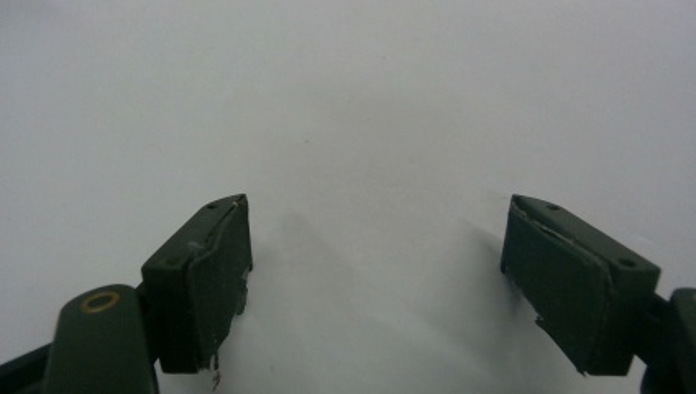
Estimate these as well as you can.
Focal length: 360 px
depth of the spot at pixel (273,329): 9.9 cm.
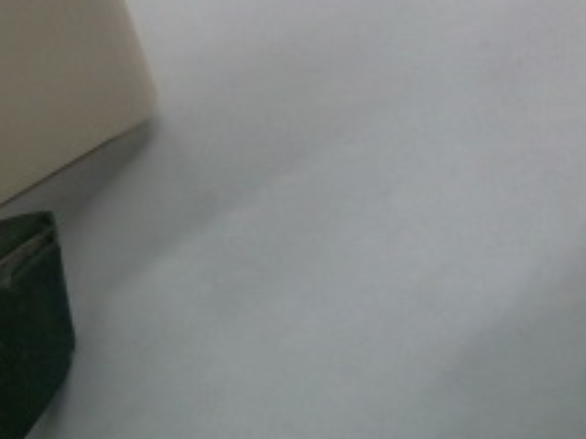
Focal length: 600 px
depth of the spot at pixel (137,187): 9.9 cm.
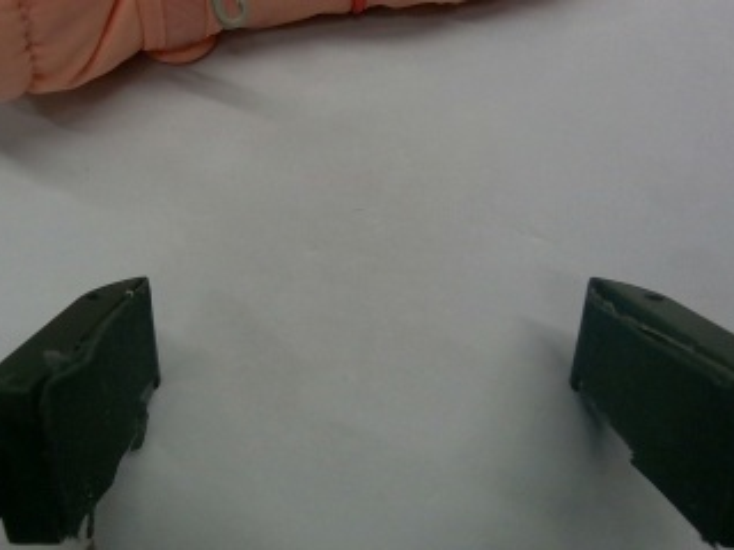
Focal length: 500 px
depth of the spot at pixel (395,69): 14.6 cm.
